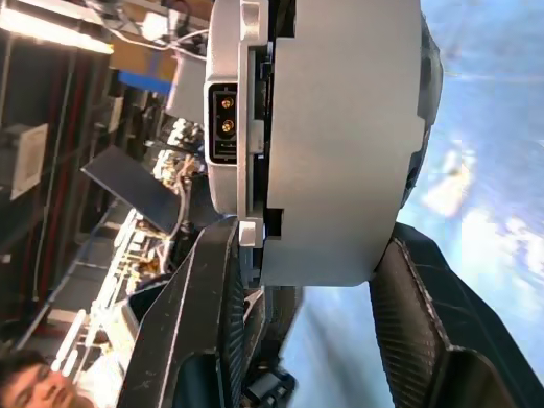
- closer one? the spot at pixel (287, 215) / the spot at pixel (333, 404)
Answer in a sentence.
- Of the spot at pixel (287, 215) and the spot at pixel (333, 404), the one in front from the camera's view is the spot at pixel (287, 215).
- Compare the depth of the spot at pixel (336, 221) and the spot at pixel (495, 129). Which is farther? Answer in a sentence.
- As for the spot at pixel (336, 221) and the spot at pixel (495, 129), the farther away is the spot at pixel (495, 129).
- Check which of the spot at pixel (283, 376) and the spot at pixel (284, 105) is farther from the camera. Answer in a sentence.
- Of the spot at pixel (283, 376) and the spot at pixel (284, 105), the more distant from the viewpoint is the spot at pixel (283, 376).
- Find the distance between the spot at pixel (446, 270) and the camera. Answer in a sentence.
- The depth of the spot at pixel (446, 270) is 73 millimeters.
